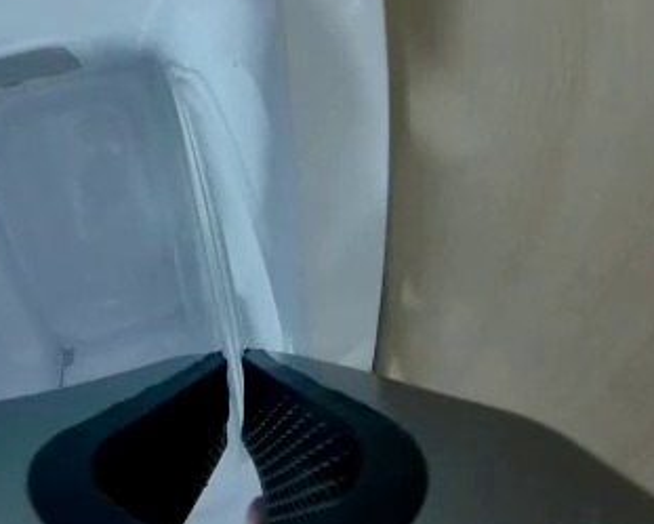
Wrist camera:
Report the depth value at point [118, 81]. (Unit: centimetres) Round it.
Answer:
about 20 centimetres
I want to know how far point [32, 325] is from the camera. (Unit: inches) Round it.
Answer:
about 9 inches
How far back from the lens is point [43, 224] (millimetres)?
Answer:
about 222 millimetres
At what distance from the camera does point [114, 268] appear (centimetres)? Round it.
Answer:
about 28 centimetres
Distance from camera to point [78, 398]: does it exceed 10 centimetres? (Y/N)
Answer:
N
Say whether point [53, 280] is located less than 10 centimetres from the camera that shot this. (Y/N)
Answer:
N
